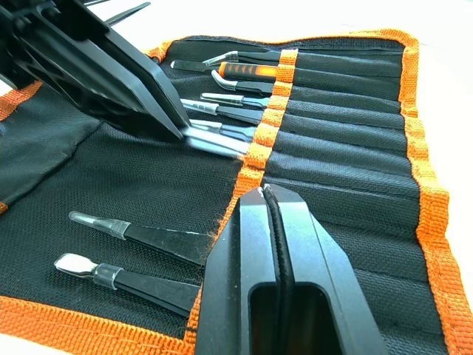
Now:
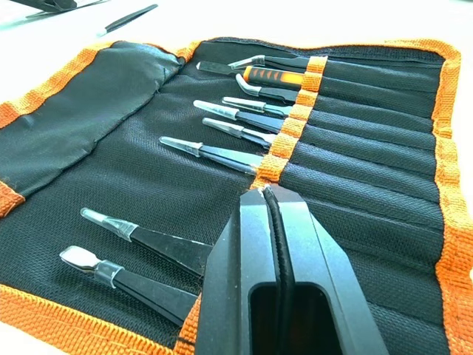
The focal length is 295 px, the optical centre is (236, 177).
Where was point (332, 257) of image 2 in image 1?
on the gripper
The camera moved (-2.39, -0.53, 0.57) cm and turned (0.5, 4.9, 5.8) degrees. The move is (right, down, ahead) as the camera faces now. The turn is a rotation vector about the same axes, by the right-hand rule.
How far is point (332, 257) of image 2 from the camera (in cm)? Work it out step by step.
In image 1: it moves with the camera, so can't triangulate
Depth by eye ≈ 6.5 cm
